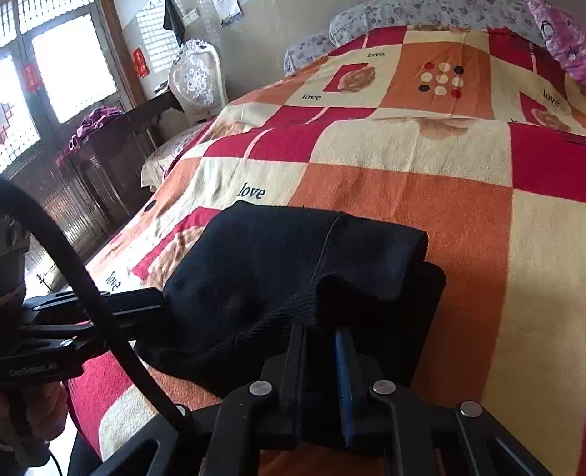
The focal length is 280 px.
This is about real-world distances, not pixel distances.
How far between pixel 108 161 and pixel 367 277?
171.3cm

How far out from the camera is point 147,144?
2.29m

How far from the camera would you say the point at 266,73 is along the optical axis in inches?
56.01

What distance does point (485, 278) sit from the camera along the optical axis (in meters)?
0.18

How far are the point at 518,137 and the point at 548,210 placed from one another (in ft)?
0.31

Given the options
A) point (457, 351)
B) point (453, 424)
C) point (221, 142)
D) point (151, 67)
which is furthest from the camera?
point (151, 67)

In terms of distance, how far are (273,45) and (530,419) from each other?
1.70 metres

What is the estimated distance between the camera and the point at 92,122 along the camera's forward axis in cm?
136.9

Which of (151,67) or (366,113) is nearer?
(366,113)

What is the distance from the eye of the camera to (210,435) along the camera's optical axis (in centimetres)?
5.9

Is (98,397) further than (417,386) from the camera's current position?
Yes

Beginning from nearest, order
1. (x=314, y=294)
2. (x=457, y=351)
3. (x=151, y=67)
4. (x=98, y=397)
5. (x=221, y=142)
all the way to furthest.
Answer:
(x=314, y=294) → (x=457, y=351) → (x=98, y=397) → (x=221, y=142) → (x=151, y=67)

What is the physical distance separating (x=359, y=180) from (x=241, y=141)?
249 mm

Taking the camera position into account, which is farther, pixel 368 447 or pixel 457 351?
pixel 457 351

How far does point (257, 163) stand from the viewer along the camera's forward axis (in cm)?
41.9

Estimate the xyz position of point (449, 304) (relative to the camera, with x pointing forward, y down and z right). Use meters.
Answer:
(0.174, 0.046, 0.112)

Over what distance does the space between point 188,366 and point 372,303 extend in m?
0.12

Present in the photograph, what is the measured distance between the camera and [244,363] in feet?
0.46

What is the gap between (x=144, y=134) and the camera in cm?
222.5

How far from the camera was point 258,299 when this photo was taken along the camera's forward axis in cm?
16.3

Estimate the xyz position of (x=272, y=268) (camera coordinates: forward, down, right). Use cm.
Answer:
(17.1, 1.9, -1.2)

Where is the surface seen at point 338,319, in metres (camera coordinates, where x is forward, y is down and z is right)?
(0.122, 0.037, 0.021)

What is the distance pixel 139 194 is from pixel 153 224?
2168mm
